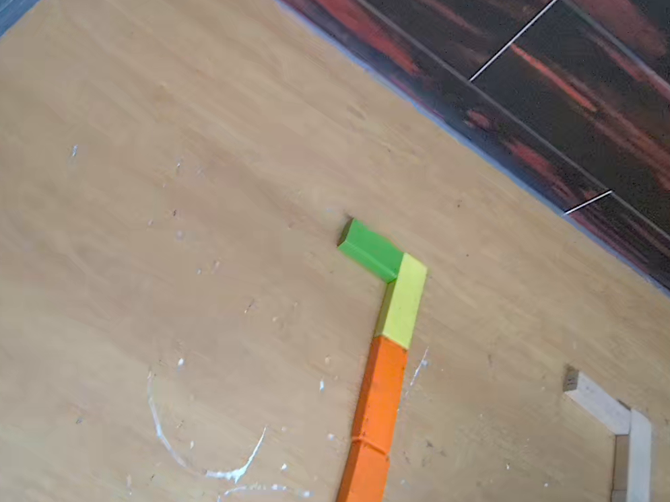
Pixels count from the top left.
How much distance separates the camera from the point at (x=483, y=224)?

0.578 m.

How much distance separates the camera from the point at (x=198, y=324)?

0.333 m.

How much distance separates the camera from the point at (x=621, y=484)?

0.507 m.

